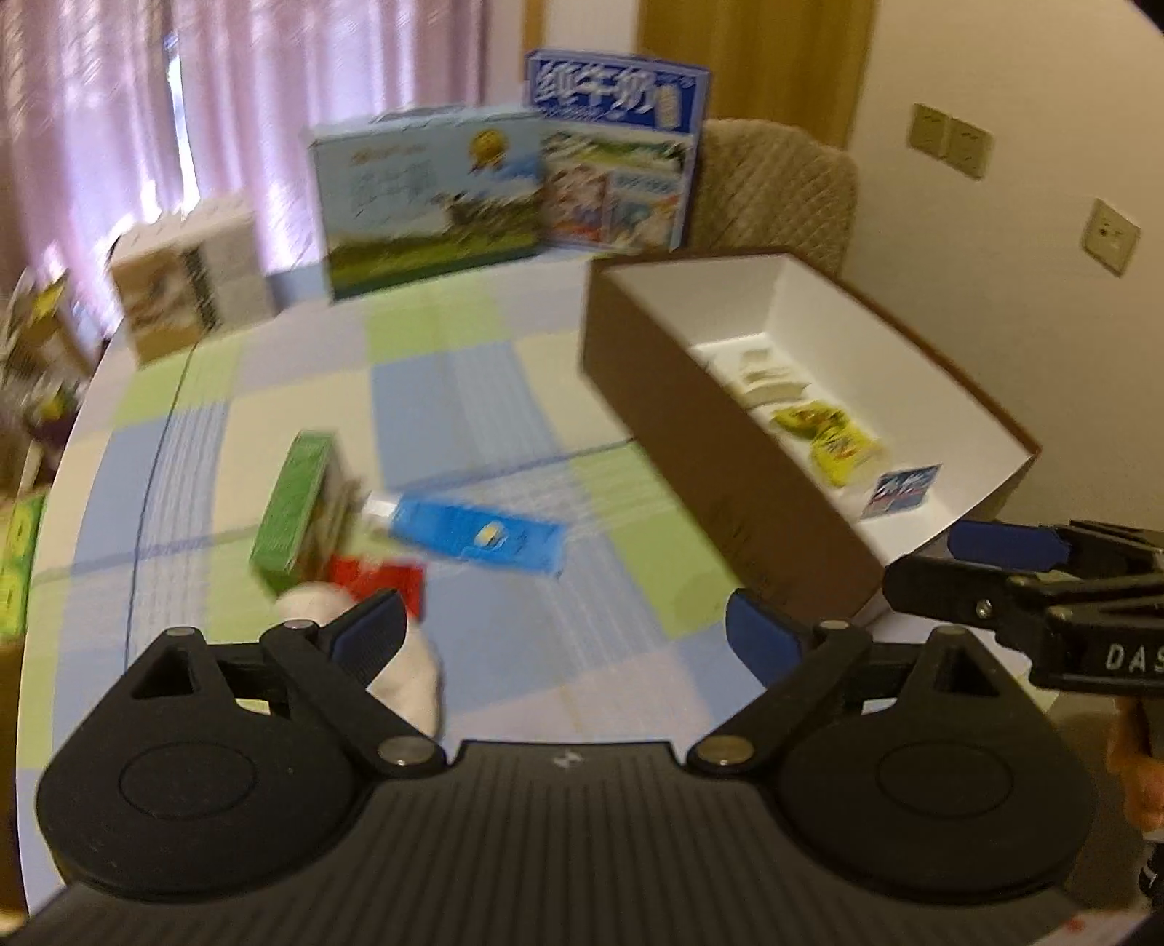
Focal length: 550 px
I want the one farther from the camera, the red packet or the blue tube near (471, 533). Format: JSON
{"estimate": "blue tube"}
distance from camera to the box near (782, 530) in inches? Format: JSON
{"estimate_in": 11.5}
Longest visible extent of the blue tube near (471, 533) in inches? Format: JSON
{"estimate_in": 4.6}
